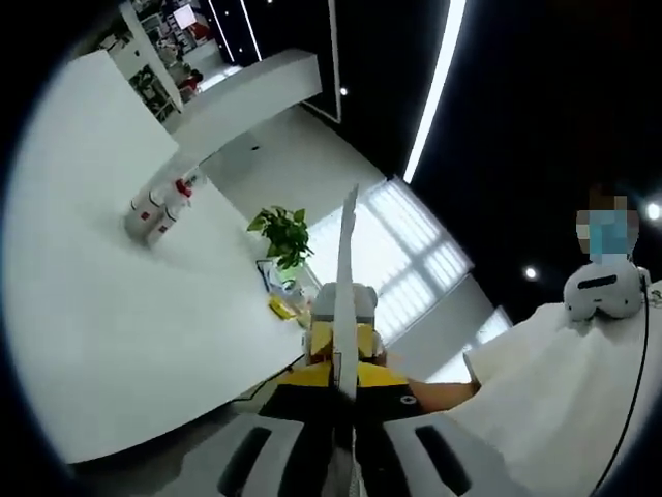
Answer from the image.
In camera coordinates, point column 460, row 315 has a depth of 260 cm.
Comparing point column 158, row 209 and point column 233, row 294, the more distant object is point column 233, row 294.
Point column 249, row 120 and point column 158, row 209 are 282 cm apart.
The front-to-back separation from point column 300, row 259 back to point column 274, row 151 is 167 cm.
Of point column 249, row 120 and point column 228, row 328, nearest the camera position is point column 228, row 328.
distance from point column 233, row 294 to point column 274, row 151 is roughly 306 cm
